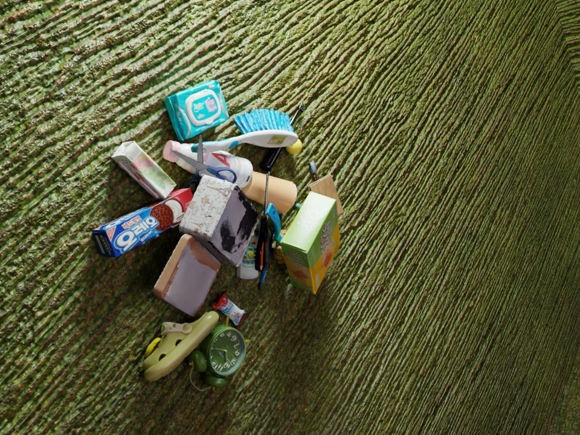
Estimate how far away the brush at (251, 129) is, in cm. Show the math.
Edges: (202, 143), (298, 137)
Actual size parallel to the image plane ≈ 20.7 cm
Size in pixels = √((298 - 202)² + (143 - 137)²) = 96 px
Focal length ≈ 550 px
Depth = focal length × actual size / size in pixels = 550 × 20.7 / 96 = 118.6 cm
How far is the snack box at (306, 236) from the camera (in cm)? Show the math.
Edges: (334, 199), (293, 283)
Actual size parallel to the image plane ≈ 22.1 cm
Size in pixels = √((334 - 293)² + (283 - 199)²) = 93 px
Depth = focal length × actual size / size in pixels = 550 × 22.1 / 93 = 130.7 cm
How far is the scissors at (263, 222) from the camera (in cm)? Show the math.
Edges: (267, 172), (260, 271)
Actual size parallel to the image plane ≈ 21.9 cm
Size in pixels = √((267 - 260)² + (271 - 172)²) = 99 px
Depth = focal length × actual size / size in pixels = 550 × 21.9 / 99 = 121.7 cm
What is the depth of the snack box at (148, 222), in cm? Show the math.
Edges: (95, 244), (192, 197)
Actual size parallel to the image plane ≈ 20.8 cm
Size in pixels = √((192 - 95)² + (244 - 197)²) = 108 px
Depth = focal length × actual size / size in pixels = 550 × 20.8 / 108 = 105.9 cm
